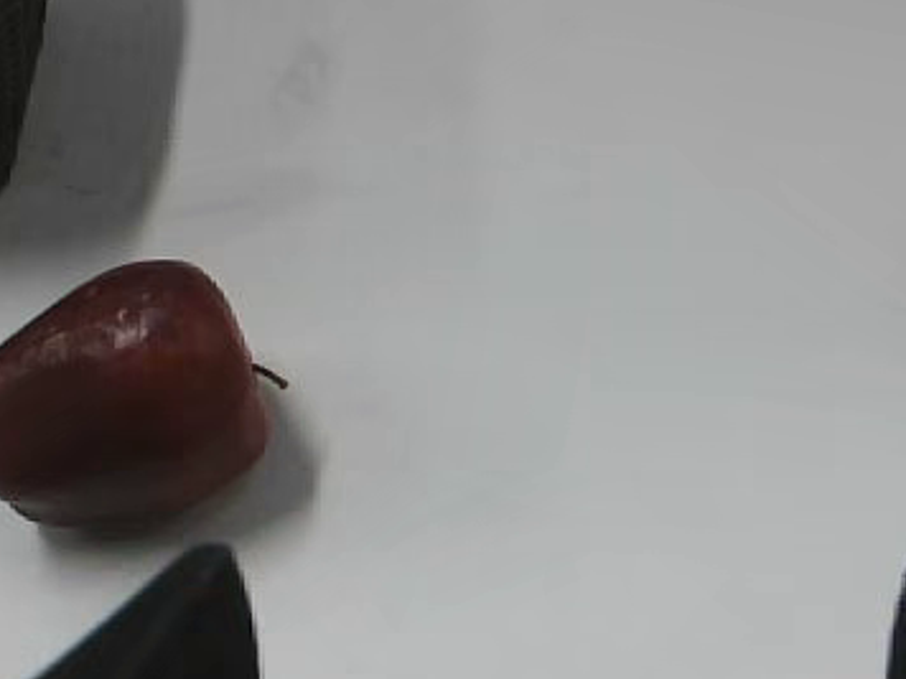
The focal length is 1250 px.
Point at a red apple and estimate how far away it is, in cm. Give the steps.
Location: (118, 410)
Opposite edges: (51, 307), (181, 511)
Apparent size = √((181 − 51)² + (511 − 307)²) = 242 px
Physical size ≈ 6.6 cm
Distance from the camera = focal length × physical size ÷ apparent size = 1250 × 6.6 ÷ 242 = 34.1 cm
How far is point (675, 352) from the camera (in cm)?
42.1
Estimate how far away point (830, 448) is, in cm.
40.2
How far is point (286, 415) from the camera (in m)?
0.398
